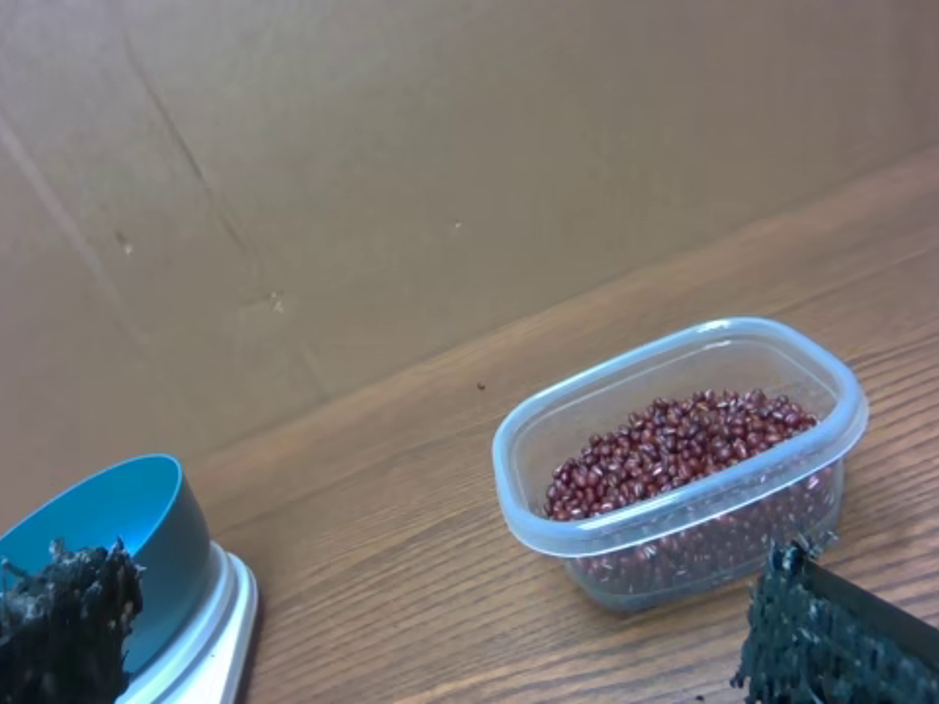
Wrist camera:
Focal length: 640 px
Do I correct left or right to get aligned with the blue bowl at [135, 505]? Horizontally, the blue bowl at [135, 505] is offset from the gripper to the left.
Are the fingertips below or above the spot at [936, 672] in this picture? The fingertips appear above the spot at [936, 672] in the picture.
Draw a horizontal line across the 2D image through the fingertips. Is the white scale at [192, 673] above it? No.
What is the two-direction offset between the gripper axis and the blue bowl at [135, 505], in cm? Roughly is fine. Aligning the claw with the blue bowl at [135, 505] in the gripper's own frame takes 22 centimeters to the left and 21 centimeters down.
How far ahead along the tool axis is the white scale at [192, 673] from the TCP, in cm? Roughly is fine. Looking down the gripper's axis, the fingertips are behind the white scale at [192, 673] by 17 centimeters.
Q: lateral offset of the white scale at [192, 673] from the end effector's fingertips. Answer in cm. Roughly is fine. In the left-right direction, the white scale at [192, 673] is displaced from the claw by 14 centimeters to the left.
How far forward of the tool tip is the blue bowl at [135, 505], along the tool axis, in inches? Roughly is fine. The gripper's remaining advance to be level with the blue bowl at [135, 505] is 11 inches.
